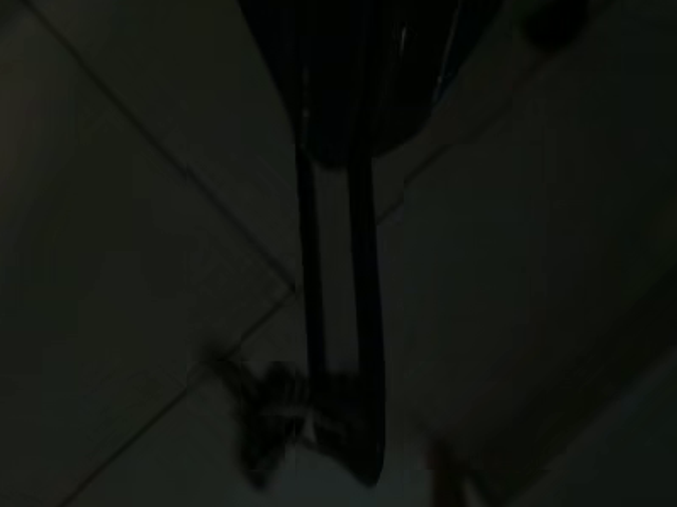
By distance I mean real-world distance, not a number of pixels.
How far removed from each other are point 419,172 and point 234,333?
0.268m

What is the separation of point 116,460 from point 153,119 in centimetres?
36.4

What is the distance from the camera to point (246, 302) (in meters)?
0.726

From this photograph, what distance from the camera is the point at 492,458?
2.741ft

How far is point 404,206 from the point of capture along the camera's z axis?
762 millimetres

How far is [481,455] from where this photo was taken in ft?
2.747

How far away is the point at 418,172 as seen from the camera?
765 mm

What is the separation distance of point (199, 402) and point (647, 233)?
58.6 cm

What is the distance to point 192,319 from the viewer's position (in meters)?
0.727

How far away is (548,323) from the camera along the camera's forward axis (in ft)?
2.832

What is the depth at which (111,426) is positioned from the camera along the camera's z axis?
0.723m

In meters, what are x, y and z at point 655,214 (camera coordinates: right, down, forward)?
(0.396, -0.050, 0.885)

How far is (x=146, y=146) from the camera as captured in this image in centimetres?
71.9

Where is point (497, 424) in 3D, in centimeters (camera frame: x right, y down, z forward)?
(19.0, 20.5, 85.1)

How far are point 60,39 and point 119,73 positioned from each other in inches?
2.73

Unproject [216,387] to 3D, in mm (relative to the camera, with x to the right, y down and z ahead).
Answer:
(-132, 144, 742)
